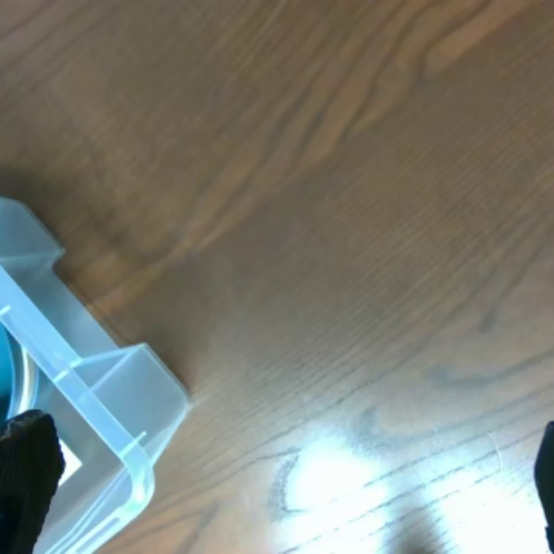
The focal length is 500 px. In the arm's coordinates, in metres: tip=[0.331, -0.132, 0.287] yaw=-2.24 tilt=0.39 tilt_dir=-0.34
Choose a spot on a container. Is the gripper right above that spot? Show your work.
Container: pixel (108, 391)
Going straight down, the gripper lands at: (345, 298)
Error right in the picture ~ -0.145 m
Error up in the picture ~ -0.051 m
Picture right, in the arm's axes = (cos(yaw), sin(yaw)) = (cos(-2.24), sin(-2.24)) = (-0.620, -0.784)
Picture up, in the arm's axes = (-sin(yaw), cos(yaw)) = (0.784, -0.620)
Move = error right * picture right + error up * picture up = -0.145 * (-0.620, -0.784) + (-0.051) * (0.784, -0.620) = (0.050, 0.145) m
New position = tip + move = (0.331, -0.132) + (0.050, 0.145) = (0.381, 0.013) m
Distance to move = sqrt(0.050**2 + 0.145**2) = 0.153 m
Lined up (within 0.02 m)? 0.153 >= 0.02, so no
